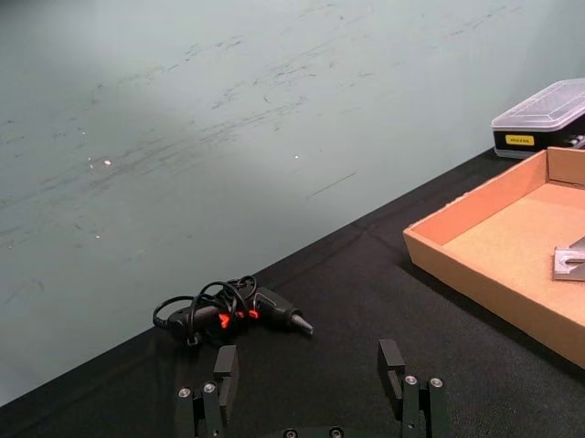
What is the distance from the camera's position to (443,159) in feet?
2.741

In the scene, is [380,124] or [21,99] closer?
[21,99]

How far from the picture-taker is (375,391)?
0.256 meters

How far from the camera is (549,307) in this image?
0.219 meters

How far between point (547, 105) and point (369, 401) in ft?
1.461

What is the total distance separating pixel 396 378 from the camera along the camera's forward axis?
5.88 inches

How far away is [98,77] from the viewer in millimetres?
581

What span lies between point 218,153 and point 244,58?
0.576 feet

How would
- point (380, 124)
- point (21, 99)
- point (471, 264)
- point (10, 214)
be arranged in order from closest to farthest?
point (471, 264) < point (21, 99) < point (10, 214) < point (380, 124)

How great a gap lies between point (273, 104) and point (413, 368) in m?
0.539

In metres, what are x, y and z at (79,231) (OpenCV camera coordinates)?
(-0.385, 0.032, 0.641)

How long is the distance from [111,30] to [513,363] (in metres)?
0.673

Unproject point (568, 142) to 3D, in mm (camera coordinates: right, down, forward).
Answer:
(328, -85, 426)

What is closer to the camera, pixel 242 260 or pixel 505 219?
pixel 505 219

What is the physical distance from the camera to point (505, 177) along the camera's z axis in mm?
378

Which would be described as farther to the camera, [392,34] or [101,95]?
[392,34]

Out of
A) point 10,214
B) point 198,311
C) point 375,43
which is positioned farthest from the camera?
point 375,43

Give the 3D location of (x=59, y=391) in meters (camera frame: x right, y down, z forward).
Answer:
(-0.255, 0.195, 0.389)

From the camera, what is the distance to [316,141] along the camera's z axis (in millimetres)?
725

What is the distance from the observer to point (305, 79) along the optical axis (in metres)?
0.682

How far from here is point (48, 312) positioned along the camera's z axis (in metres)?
0.667

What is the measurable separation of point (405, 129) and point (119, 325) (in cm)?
72.0

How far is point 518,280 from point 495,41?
0.701m
